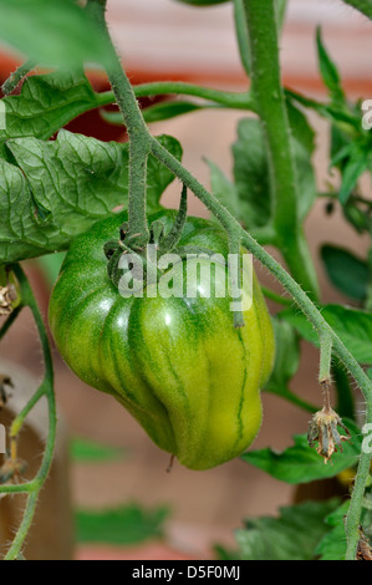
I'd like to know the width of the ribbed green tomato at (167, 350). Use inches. Around 2.8 in
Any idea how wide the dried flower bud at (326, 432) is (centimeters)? Around 1.4 cm
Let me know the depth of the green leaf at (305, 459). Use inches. Around 20.1 in
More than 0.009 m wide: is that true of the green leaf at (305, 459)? Yes
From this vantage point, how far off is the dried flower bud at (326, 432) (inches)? Around 15.8 in
